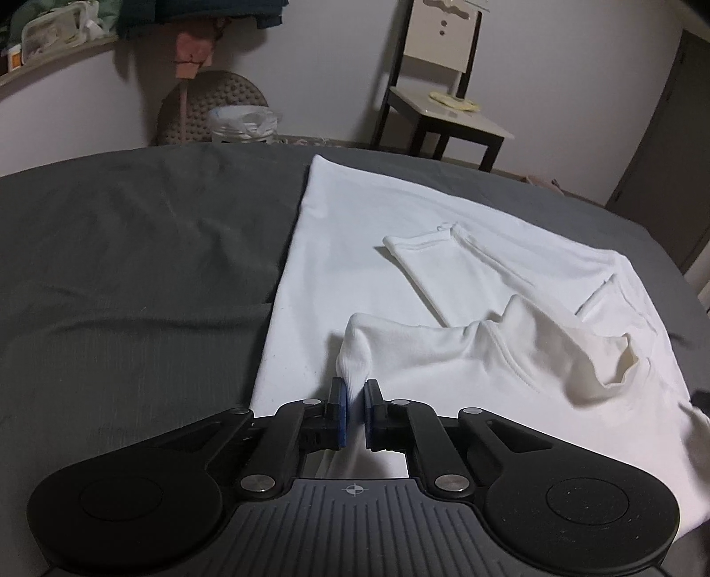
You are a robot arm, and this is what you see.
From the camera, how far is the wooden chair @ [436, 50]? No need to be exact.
1028 millimeters
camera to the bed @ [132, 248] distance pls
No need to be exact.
179 millimeters
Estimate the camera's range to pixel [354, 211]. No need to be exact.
249 millimeters
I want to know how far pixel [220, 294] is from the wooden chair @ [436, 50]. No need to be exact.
1424 millimeters
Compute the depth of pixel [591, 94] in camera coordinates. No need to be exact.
1232 millimeters
